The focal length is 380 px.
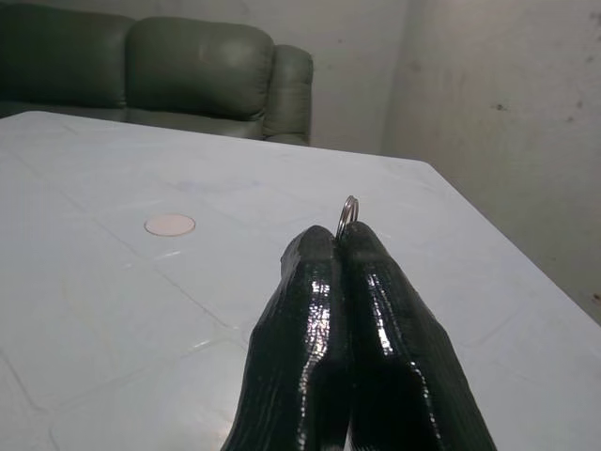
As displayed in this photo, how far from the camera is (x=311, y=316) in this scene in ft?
0.21

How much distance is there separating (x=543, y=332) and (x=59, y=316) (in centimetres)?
35.1

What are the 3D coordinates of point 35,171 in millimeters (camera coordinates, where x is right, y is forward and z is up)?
(-323, 465, 58)

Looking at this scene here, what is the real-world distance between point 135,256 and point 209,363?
139 millimetres

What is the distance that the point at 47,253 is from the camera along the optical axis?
0.31 m

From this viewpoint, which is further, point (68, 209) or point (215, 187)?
point (215, 187)

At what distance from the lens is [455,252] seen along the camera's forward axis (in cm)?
41.0

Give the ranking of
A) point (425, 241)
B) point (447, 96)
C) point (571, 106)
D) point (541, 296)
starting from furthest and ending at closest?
point (447, 96), point (571, 106), point (425, 241), point (541, 296)

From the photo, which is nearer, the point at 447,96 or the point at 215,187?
the point at 215,187

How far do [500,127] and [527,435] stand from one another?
27.66 inches

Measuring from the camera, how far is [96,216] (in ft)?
1.25

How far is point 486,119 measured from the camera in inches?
32.39

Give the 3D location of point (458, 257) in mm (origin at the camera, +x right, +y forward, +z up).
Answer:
(166, 397, -40)

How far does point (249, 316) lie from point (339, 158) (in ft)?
1.81

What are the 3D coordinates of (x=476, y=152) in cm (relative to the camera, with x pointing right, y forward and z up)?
(39.2, 84.3, 14.7)

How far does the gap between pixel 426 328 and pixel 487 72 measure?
93.5 centimetres

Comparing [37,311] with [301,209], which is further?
[301,209]

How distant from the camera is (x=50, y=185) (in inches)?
16.98

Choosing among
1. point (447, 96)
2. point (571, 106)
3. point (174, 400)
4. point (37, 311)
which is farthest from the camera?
point (447, 96)

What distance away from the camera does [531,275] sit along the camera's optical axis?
379 millimetres

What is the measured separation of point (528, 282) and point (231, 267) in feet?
0.93

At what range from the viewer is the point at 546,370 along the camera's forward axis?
257 millimetres

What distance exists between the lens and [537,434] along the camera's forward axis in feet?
0.69
